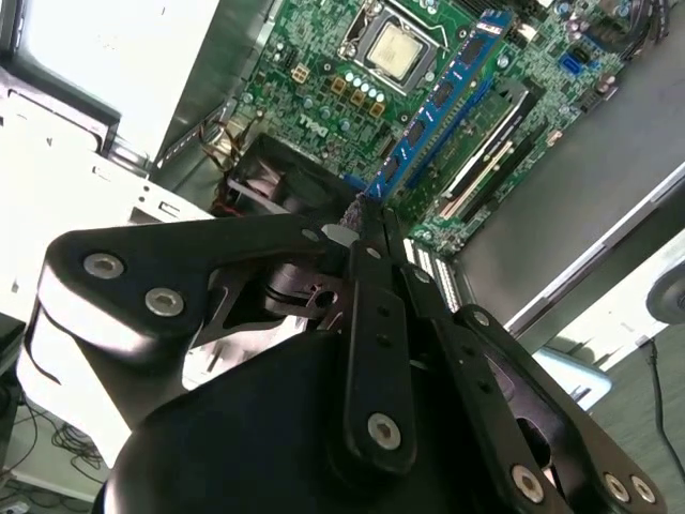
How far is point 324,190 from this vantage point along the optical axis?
30.1 cm

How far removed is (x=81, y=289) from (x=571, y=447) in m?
0.10

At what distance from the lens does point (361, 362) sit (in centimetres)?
7.6

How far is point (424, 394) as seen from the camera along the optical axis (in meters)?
0.09

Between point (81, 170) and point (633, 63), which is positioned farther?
point (633, 63)

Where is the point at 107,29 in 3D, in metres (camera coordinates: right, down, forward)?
(-0.110, -0.106, 0.198)

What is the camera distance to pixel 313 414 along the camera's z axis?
2.75 inches

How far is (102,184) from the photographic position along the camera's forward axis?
8.91 inches

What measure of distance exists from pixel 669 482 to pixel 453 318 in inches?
105.57

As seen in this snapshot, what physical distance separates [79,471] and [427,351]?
2.40m

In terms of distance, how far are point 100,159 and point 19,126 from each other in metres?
0.04

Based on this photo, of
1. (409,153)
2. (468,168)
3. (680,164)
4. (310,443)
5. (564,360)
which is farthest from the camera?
(564,360)

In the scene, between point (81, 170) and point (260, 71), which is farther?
point (260, 71)

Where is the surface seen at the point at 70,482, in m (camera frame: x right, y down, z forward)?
(-1.269, 1.067, 1.961)

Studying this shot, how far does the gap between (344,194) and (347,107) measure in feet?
0.28

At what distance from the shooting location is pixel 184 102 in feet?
0.75

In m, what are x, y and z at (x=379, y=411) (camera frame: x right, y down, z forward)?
(0.006, 0.025, 0.068)

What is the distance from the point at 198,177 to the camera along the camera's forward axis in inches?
11.22

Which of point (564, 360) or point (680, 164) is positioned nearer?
point (680, 164)

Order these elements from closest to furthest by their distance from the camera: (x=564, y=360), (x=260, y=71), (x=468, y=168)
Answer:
1. (x=468, y=168)
2. (x=260, y=71)
3. (x=564, y=360)

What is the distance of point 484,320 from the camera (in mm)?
120

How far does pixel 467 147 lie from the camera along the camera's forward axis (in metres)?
0.31

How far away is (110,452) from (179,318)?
1.06 inches
